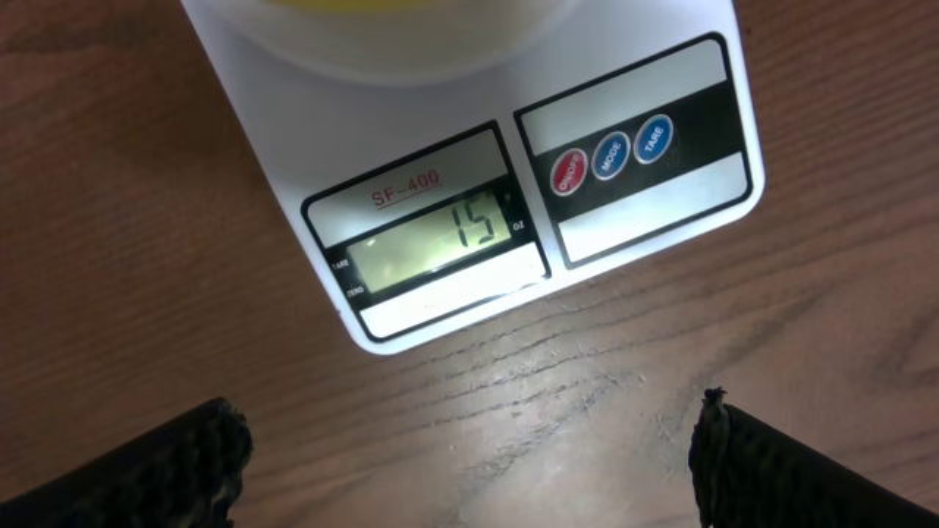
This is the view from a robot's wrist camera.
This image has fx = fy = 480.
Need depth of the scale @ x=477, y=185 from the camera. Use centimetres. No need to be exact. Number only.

15

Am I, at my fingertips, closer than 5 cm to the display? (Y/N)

N

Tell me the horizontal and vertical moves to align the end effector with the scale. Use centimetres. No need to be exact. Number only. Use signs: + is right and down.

0, -3

